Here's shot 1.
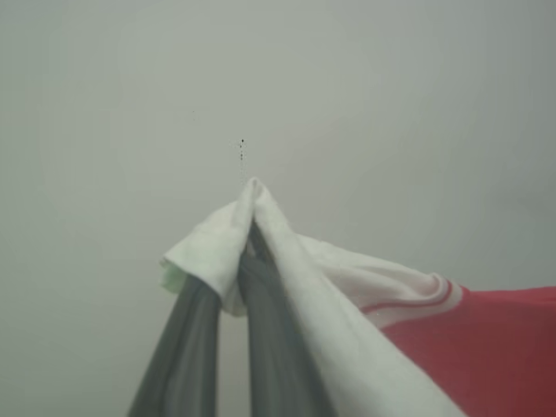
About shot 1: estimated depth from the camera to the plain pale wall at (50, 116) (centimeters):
41.0
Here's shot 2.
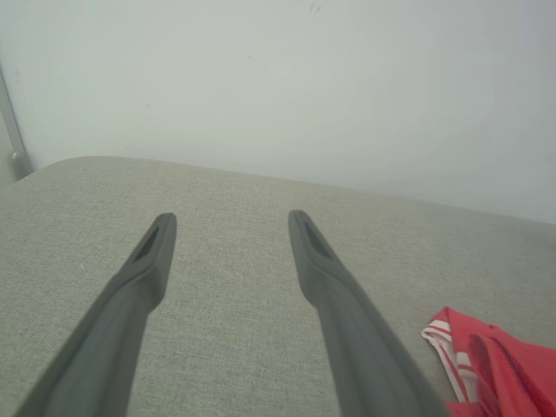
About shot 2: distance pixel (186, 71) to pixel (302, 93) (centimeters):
24.0
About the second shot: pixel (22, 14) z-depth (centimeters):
49.6
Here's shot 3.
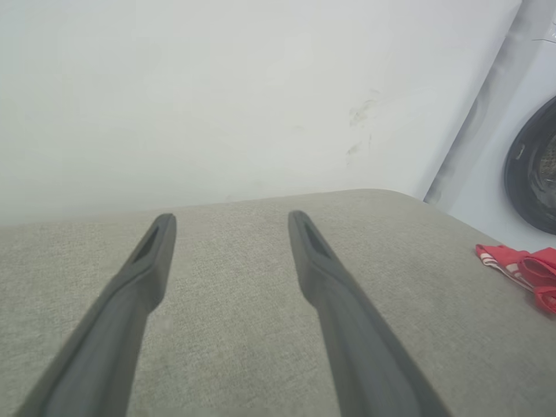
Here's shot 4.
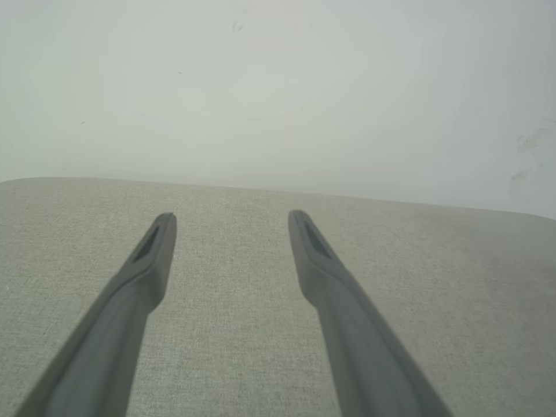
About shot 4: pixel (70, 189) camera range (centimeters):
40.2
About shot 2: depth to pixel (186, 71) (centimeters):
55.0
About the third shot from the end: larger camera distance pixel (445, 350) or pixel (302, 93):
pixel (302, 93)
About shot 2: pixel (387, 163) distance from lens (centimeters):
64.2
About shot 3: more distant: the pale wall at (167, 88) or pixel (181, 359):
pale wall at (167, 88)
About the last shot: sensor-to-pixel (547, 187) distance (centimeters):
81.1
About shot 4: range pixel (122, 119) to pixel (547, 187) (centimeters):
109.5
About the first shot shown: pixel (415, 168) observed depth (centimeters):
61.2
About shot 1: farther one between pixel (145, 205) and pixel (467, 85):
pixel (467, 85)
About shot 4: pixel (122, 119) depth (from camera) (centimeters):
57.4
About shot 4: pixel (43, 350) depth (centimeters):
19.2
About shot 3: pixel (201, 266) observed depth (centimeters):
25.9
